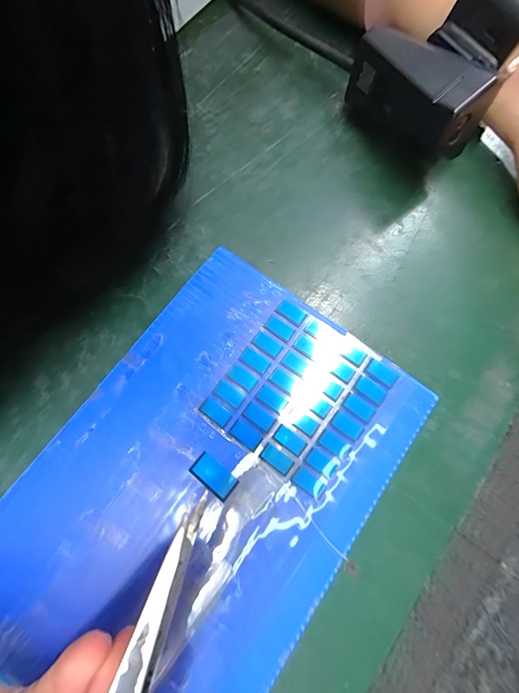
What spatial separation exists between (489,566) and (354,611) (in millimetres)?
60

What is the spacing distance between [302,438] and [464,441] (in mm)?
75

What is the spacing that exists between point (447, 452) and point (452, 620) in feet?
0.212

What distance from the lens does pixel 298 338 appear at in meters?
0.145

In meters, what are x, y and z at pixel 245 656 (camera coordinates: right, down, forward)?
(-0.005, 0.116, 0.120)

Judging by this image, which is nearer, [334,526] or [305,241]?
[334,526]

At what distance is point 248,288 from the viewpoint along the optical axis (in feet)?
0.496

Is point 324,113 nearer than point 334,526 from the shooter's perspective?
No

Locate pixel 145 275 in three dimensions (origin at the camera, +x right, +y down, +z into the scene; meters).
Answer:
(-0.057, -0.035, 0.158)

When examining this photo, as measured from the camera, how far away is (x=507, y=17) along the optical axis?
0.469 ft

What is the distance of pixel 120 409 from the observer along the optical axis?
0.455 feet

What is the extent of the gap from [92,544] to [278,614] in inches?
3.05

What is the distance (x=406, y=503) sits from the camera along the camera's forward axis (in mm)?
138

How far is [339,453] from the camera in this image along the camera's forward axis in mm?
133

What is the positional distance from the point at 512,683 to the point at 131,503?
163mm

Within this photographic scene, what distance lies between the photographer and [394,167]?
0.174 m

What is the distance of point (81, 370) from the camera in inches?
5.78

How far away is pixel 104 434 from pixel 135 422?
0.014 m

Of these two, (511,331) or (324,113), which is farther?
(324,113)

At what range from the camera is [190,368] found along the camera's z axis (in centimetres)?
14.2

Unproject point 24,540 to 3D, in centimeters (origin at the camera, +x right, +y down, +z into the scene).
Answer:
(-9.4, 7.7, 12.7)
